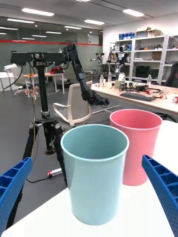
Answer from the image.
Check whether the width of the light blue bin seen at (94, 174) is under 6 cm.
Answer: No
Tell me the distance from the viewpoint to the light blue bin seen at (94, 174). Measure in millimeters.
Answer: 298 mm
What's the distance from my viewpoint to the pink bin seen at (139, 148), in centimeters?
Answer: 42.3 cm
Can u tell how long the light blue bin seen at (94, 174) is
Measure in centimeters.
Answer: 26.8 cm
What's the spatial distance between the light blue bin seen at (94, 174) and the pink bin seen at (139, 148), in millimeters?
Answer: 186 mm
